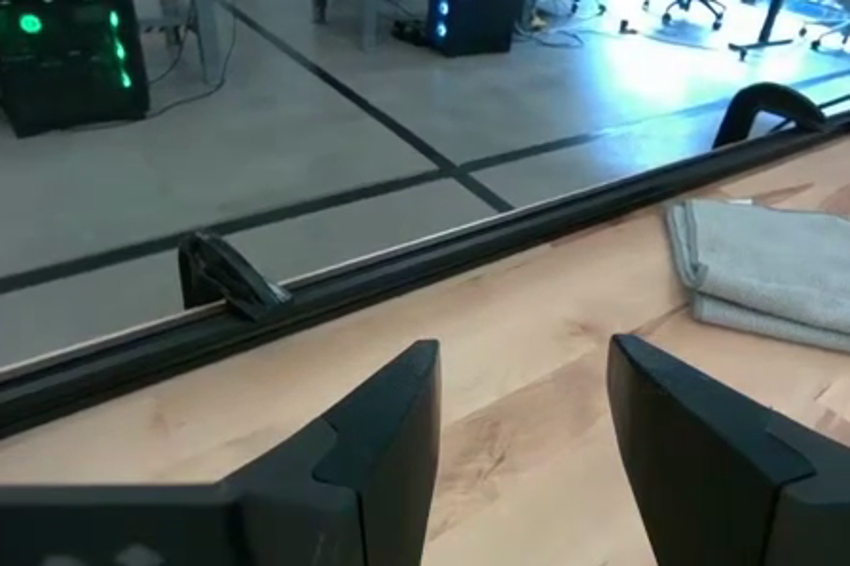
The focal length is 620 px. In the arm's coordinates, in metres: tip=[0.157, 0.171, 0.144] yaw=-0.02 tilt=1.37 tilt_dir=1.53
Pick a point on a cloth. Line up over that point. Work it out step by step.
Cloth: pixel (790, 280)
Where the gripper would land: below the picture
Gap right in the picture: about 0.218 m
Gap up in the picture: about 0.249 m
Picture right, in the arm's axes = (cos(yaw), sin(yaw)) = (cos(-0.02), sin(-0.02)) = (1.000, -0.020)
Picture up, in the arm's axes = (-sin(yaw), cos(yaw)) = (0.020, 1.000)
Move = gap right * picture right + gap up * picture up = 0.218 * (1.000, -0.020) + 0.249 * (0.020, 1.000) = (0.223, 0.245) m
Goal = tip + move = (0.157, 0.171) + (0.223, 0.245) = (0.380, 0.416) m
Distance to move = sqrt(0.223^2 + 0.245^2) = 0.331 m
Lined up before the move (within 0.02 m)? 0.331 >= 0.02, so no
